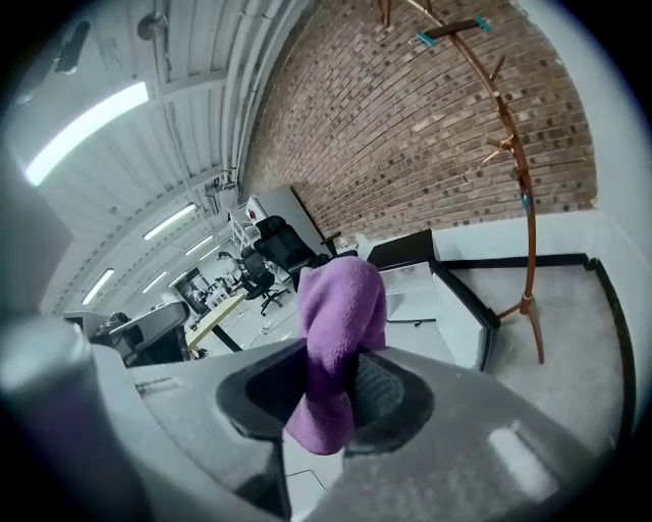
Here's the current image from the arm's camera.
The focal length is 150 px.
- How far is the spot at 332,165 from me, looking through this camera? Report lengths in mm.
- 1314mm
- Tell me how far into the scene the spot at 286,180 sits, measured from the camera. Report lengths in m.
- 1.909m
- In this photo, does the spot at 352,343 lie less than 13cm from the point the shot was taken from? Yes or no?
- yes
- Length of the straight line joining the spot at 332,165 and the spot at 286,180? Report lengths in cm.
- 87.3cm
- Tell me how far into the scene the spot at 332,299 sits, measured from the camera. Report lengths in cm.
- 9.5cm
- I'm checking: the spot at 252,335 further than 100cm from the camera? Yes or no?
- yes
